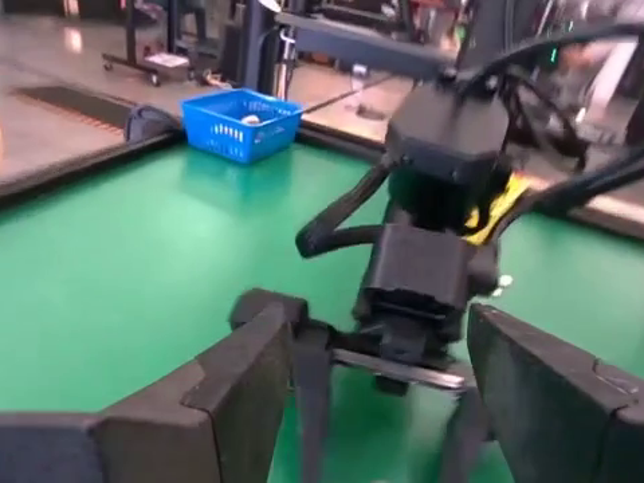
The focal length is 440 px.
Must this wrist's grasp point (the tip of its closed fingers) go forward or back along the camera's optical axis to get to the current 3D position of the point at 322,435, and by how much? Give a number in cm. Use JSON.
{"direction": "forward", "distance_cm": 10.3}

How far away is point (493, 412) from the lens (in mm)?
91

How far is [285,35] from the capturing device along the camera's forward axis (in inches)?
39.56

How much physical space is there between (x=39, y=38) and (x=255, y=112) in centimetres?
495.4

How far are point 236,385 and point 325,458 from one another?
189mm

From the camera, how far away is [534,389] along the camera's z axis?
7.4cm

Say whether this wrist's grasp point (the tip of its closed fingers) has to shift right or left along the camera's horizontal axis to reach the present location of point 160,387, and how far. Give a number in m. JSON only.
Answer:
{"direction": "left", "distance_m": 0.040}

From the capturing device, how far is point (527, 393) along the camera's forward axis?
0.252 ft

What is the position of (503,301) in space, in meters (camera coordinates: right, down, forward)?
(0.170, 0.056, 0.397)

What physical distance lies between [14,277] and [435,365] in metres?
0.291

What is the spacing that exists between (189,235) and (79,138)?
8.578 feet

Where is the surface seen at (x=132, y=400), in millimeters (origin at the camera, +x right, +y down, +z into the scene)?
(-27, 23, 63)

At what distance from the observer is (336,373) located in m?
0.284

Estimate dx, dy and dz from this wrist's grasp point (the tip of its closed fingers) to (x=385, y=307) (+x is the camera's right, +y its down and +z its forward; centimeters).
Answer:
(1.8, 1.4, 11.3)

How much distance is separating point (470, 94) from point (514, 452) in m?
0.204

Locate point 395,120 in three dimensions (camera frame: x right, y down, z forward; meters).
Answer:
(0.038, -0.063, 0.226)

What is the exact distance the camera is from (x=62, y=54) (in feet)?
13.306

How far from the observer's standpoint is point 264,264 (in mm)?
378

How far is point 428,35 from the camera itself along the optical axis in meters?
1.028

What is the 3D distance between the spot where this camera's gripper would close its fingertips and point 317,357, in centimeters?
11.8

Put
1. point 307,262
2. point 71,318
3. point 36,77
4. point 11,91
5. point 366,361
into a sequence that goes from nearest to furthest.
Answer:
point 366,361 < point 71,318 < point 307,262 < point 11,91 < point 36,77

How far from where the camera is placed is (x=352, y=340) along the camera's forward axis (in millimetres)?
237

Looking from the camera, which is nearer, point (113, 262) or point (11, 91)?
point (113, 262)

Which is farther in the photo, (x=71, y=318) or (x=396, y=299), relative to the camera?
(x=71, y=318)

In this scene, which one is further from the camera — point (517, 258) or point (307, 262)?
point (517, 258)

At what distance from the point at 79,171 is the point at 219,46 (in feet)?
12.356

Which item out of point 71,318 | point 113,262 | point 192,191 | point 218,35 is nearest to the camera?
point 71,318
